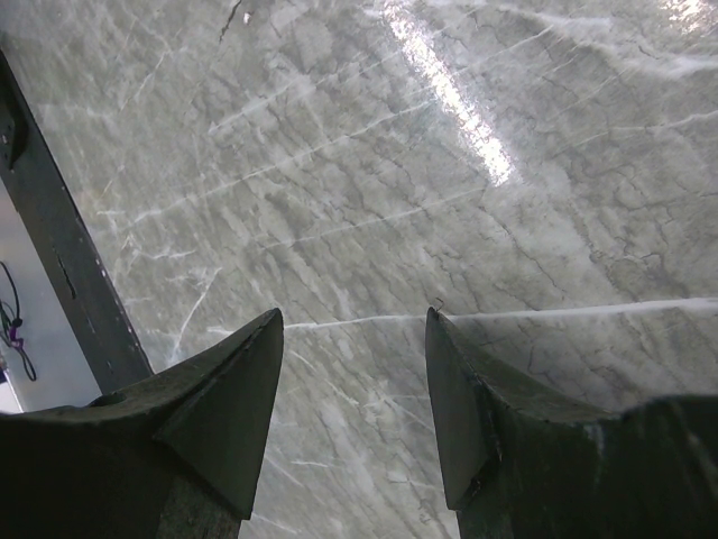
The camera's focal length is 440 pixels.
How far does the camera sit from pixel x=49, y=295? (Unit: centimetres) 45.1 cm
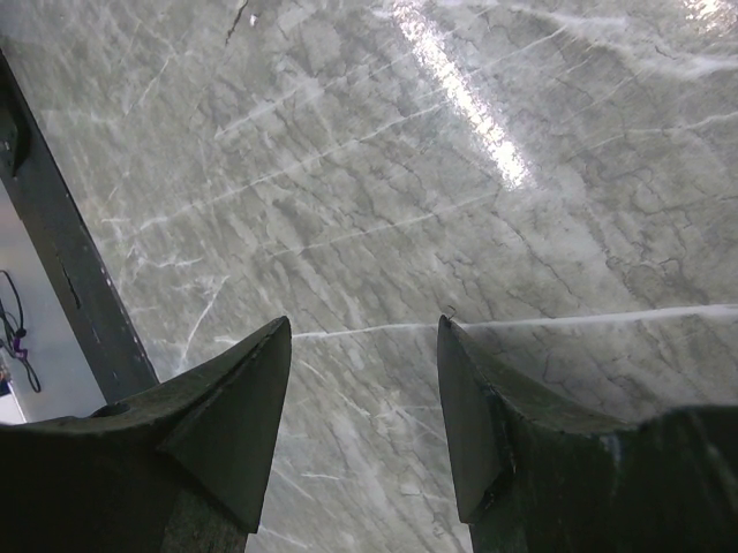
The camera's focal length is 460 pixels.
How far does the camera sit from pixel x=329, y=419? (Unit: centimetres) 22.1 cm
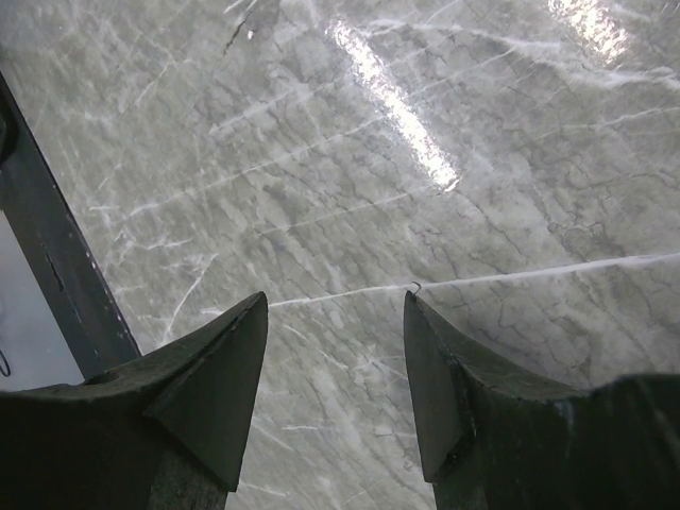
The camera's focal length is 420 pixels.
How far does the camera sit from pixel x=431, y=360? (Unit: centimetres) 9.7 cm
